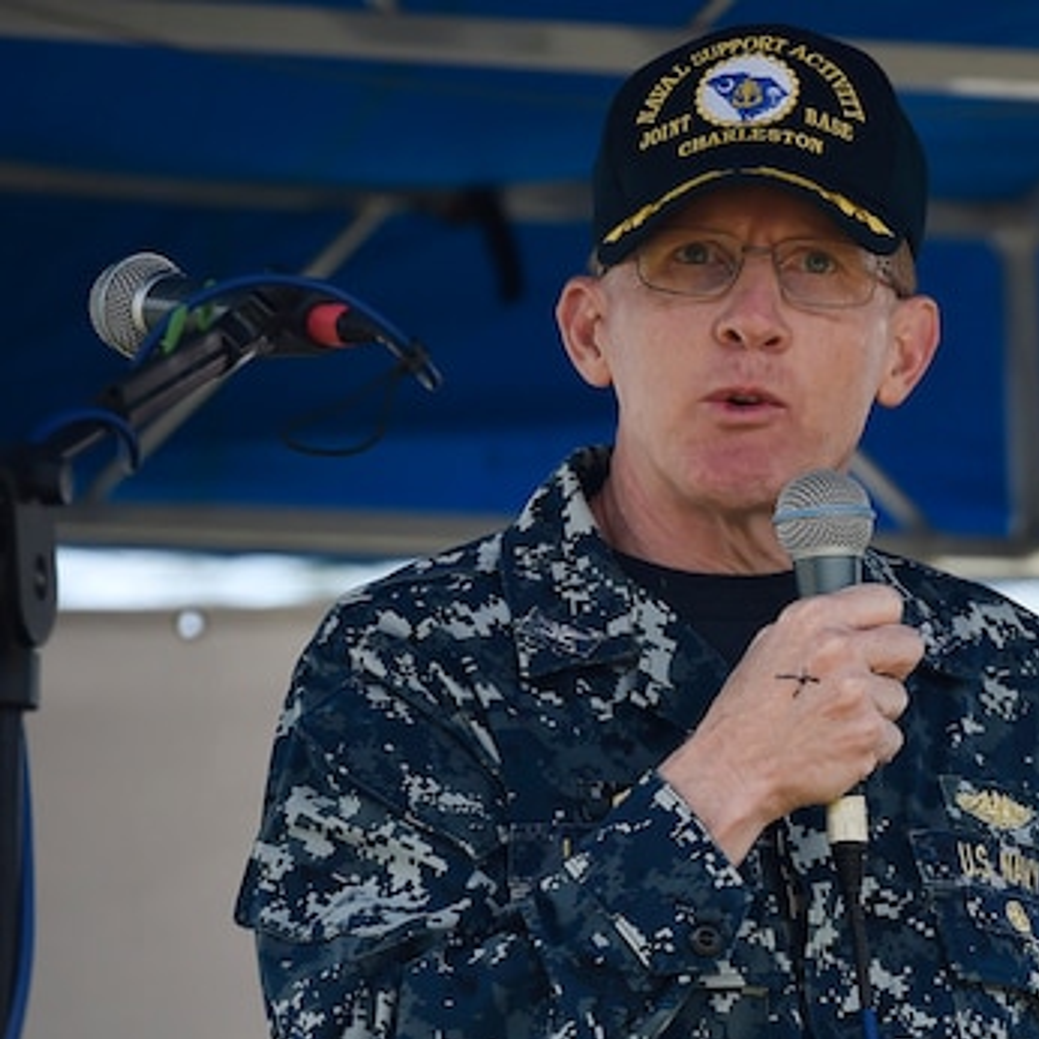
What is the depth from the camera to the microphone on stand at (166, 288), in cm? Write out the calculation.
Edges: (92, 329), (375, 316)
True span parallel to the image plane ≈ 21.4 cm
Span in the image = √((375 - 92)² + (329 - 316)²) = 283 px
Focal length ≈ 7080 px
Distance = focal length · true span / span in the image = 7080 · 21.4 / 283 = 535.4 cm
